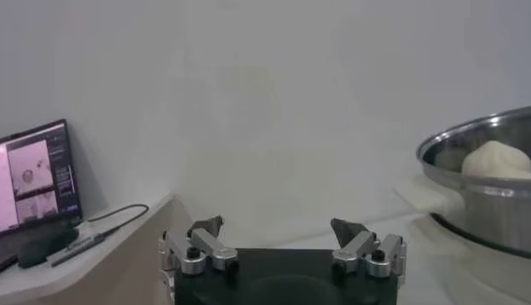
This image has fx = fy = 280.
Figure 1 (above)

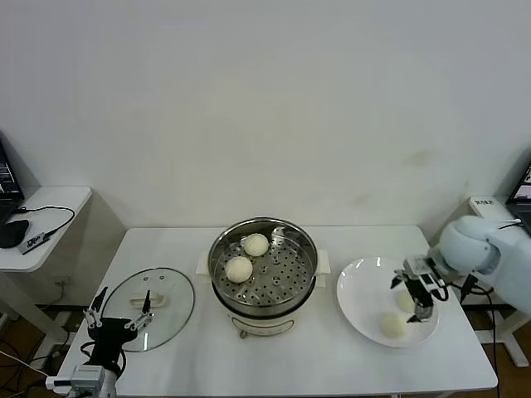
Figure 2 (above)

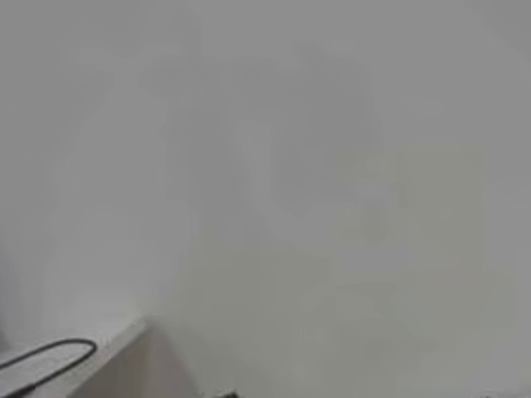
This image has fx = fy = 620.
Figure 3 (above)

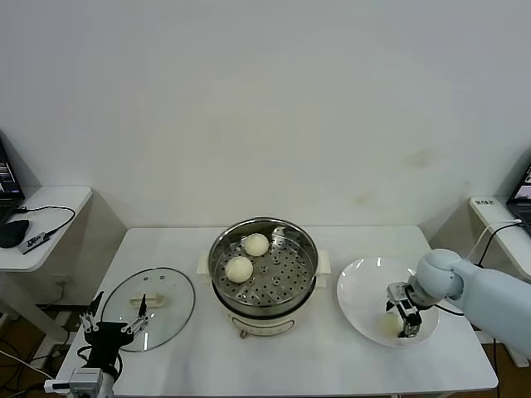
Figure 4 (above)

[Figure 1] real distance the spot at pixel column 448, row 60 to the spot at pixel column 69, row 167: 92.8 cm.
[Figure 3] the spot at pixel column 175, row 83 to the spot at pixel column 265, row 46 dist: 11.0 cm.
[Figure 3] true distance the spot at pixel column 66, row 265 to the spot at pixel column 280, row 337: 27.4 cm.
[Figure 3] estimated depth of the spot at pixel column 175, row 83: 71.3 cm.
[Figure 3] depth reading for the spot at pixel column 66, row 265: 76.8 cm.
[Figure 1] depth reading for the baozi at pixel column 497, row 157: 37.9 cm.
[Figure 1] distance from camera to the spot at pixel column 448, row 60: 58.6 cm.
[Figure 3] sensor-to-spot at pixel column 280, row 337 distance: 69.8 cm.
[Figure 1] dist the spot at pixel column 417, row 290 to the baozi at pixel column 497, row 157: 23.0 cm.
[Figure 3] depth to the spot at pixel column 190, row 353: 73.2 cm.
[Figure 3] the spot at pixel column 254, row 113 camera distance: 69.0 cm.
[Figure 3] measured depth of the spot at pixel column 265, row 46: 68.2 cm.
